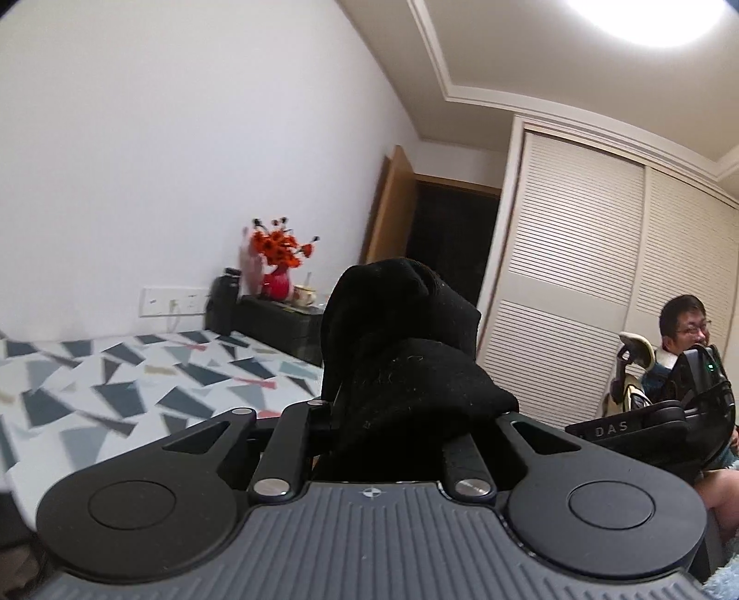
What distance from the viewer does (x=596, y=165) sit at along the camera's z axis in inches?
64.45

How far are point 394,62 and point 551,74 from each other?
0.905 meters

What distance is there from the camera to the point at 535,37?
119.0 centimetres

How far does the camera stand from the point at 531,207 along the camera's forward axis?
70.01 inches

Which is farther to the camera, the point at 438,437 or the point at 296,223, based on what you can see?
the point at 296,223

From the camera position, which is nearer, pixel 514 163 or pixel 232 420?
pixel 232 420

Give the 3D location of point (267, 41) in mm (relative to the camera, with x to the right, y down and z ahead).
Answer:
(-375, -953, 934)

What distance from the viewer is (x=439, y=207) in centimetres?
246.9

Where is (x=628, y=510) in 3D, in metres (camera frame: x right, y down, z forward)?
(0.048, 0.038, 0.042)

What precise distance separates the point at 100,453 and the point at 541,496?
541 mm

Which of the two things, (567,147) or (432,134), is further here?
(432,134)

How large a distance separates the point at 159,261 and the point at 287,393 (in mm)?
541

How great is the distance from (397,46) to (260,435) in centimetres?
199.6

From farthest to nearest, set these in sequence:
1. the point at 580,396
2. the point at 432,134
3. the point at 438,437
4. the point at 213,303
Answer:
the point at 432,134, the point at 580,396, the point at 213,303, the point at 438,437

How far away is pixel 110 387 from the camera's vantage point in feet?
1.726

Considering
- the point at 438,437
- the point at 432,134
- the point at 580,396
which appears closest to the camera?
the point at 438,437

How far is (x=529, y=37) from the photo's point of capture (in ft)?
3.955

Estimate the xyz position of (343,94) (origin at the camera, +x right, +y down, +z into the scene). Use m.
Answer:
(-0.136, -1.020, 1.440)

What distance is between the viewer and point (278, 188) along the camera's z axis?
126.0cm

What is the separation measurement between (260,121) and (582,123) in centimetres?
183.9

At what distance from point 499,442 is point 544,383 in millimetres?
1916

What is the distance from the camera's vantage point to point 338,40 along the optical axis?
49.93 inches

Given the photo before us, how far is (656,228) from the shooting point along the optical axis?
1.498 m
